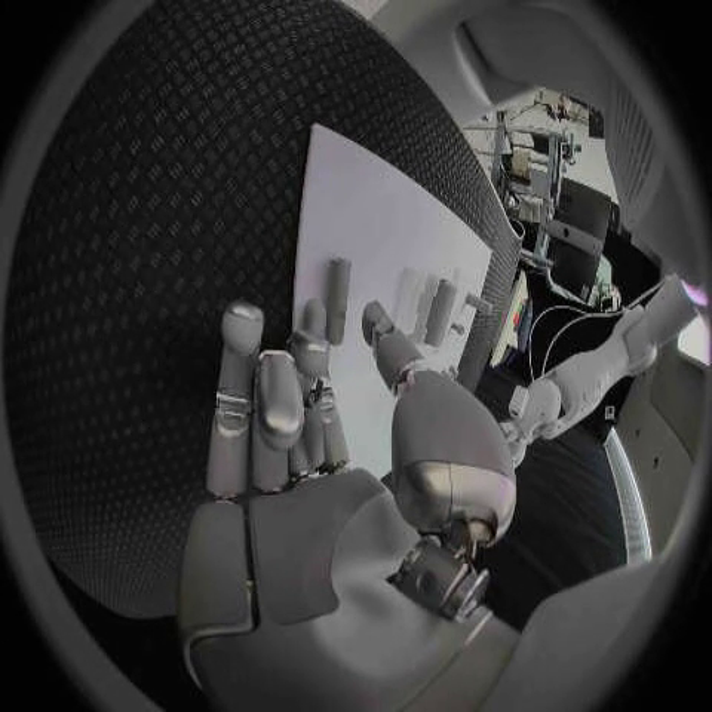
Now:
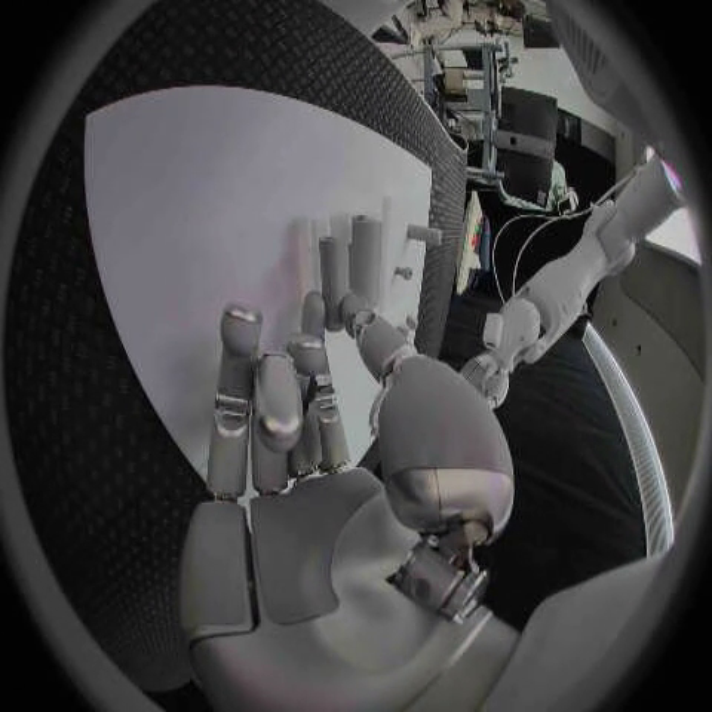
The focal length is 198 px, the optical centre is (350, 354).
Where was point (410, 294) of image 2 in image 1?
[457, 348]
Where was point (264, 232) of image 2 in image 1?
[390, 267]
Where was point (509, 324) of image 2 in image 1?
[534, 399]
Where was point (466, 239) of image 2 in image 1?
[508, 316]
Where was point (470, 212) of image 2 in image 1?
[516, 291]
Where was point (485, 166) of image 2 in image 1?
[537, 251]
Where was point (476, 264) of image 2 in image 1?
[514, 343]
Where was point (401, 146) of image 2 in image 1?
[474, 229]
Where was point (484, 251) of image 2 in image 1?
[523, 332]
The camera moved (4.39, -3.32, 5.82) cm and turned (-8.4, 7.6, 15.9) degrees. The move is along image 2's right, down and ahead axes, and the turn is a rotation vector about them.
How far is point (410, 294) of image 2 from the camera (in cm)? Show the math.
Match in image 1: (457, 348)
Lens distortion: too large to triangulate
Estimated depth ≈ 30.9 cm
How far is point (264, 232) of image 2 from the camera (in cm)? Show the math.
Match in image 1: (390, 267)
Lens distortion: too large to triangulate
Estimated depth ≈ 10.3 cm
